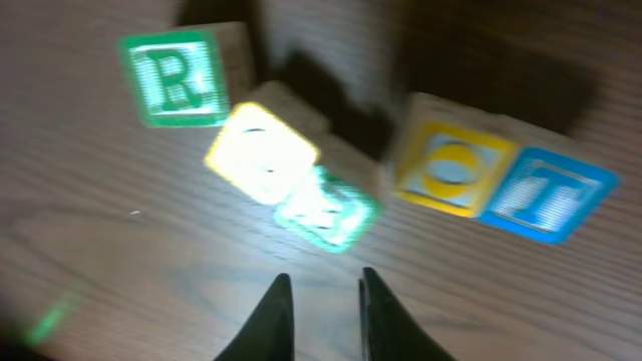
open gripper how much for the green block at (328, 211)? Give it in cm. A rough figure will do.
3

